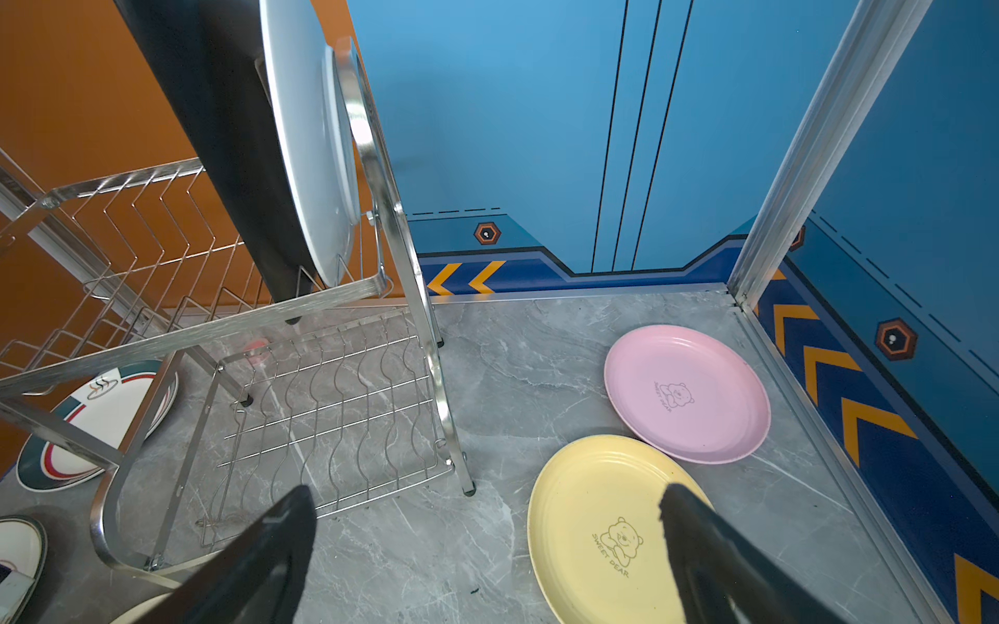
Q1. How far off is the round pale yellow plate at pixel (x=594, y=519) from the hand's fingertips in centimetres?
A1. 37.0cm

